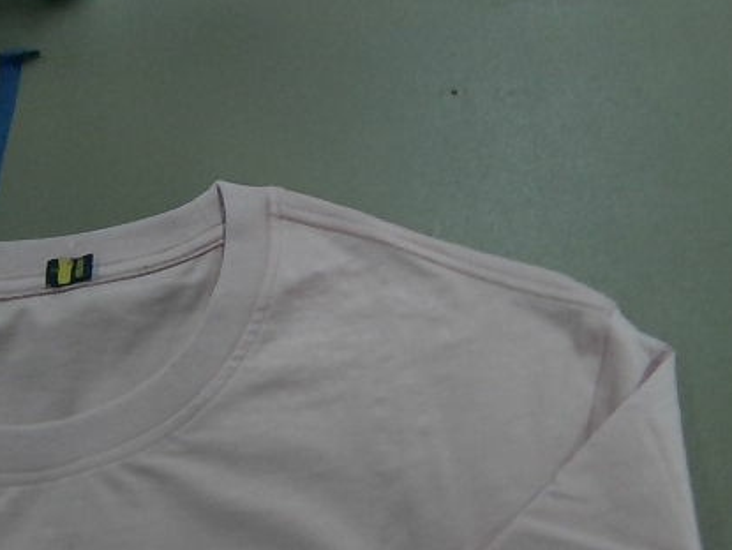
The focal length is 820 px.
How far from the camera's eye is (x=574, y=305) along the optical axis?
29.5cm

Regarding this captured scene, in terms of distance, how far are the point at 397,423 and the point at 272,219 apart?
9.2 centimetres

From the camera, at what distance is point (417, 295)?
0.298 meters

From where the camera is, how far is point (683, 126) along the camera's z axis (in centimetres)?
33.7

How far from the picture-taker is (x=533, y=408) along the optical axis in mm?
279

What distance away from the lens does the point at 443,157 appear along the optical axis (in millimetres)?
326

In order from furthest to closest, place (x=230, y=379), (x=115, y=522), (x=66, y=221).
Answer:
(x=66, y=221) > (x=230, y=379) > (x=115, y=522)

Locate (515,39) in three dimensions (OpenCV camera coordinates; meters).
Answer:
(0.064, -0.101, 0.355)

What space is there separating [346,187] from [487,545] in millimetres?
142

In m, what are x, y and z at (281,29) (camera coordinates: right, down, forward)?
(-0.037, -0.106, 0.354)

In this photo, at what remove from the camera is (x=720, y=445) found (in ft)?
0.907

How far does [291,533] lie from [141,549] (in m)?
0.048

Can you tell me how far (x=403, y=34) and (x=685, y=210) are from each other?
0.137 metres

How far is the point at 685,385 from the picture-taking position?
286 mm

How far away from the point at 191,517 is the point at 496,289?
13.2 centimetres

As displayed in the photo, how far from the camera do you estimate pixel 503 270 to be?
0.302 m

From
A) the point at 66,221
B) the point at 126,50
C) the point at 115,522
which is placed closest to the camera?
the point at 115,522

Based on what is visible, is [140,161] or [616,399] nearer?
[616,399]

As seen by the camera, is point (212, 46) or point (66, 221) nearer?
point (66, 221)

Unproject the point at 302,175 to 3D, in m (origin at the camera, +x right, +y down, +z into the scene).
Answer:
(-0.025, -0.039, 0.321)

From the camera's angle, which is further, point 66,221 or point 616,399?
point 66,221

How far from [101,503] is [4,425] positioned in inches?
1.75

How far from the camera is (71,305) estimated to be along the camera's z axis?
292 mm
